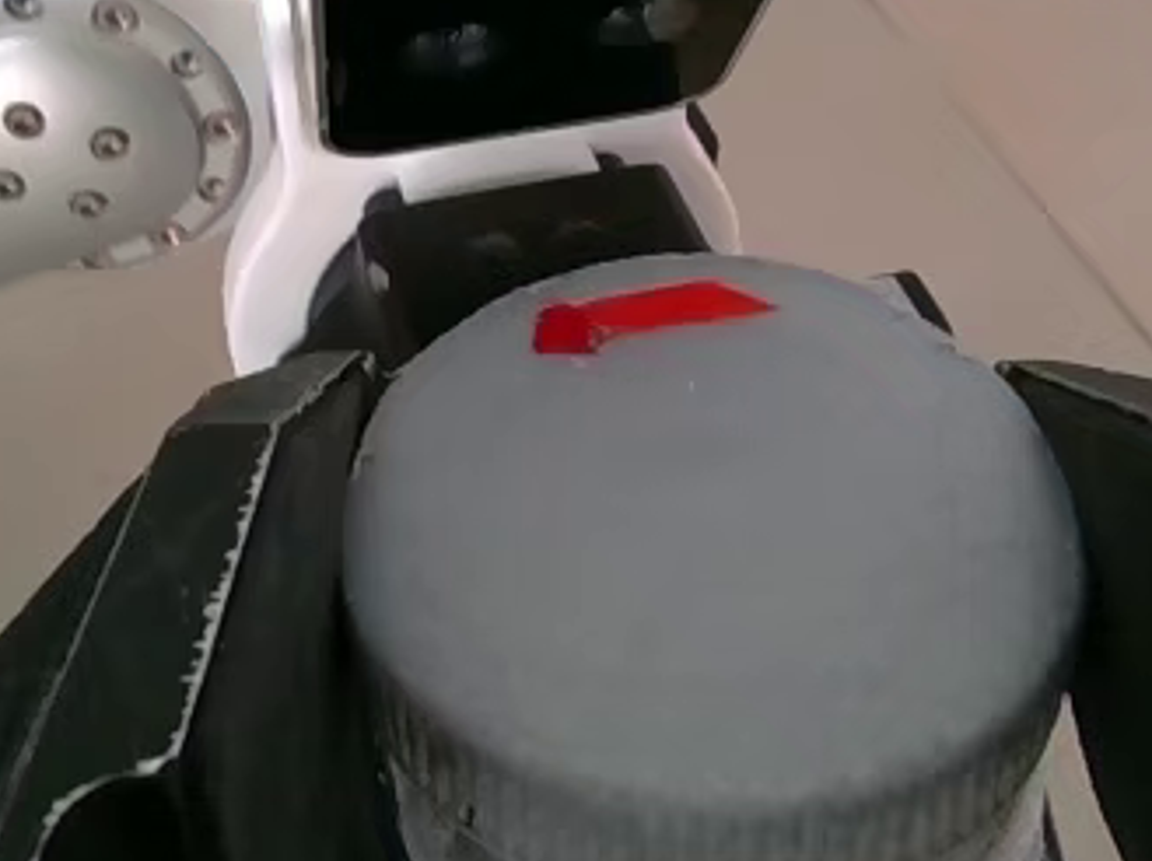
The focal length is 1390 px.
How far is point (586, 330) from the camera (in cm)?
10.1
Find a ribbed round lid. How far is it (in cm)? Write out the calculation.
Pixel: (705, 551)
Endpoints: (348, 584), (1080, 584)
Size in pixels = 1080 - 348 = 732 px
Actual size: about 4.4 cm
Depth = focal length * actual size / size in pixels = 1390 * 4.4 / 732 = 8.4 cm
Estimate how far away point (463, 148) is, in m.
0.15
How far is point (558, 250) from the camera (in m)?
0.15
